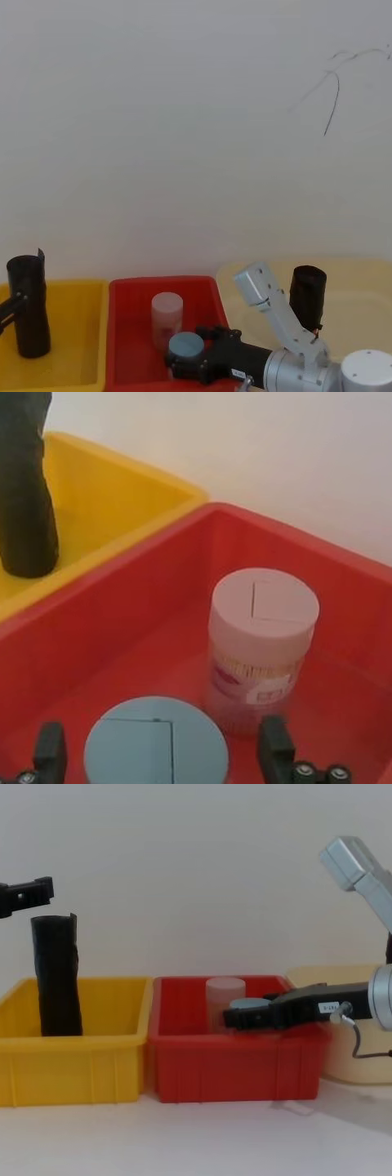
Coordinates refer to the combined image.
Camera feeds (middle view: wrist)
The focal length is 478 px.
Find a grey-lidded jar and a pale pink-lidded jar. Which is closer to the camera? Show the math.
Grey-lidded jar: pixel (154, 760), depth ~ 16.3 cm
Pale pink-lidded jar: pixel (260, 645), depth ~ 20.9 cm
Comparison: 16.3 < 20.9
Closer to the camera: grey-lidded jar
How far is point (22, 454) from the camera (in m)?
0.277
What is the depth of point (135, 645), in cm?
31.2
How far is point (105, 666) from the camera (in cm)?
29.9
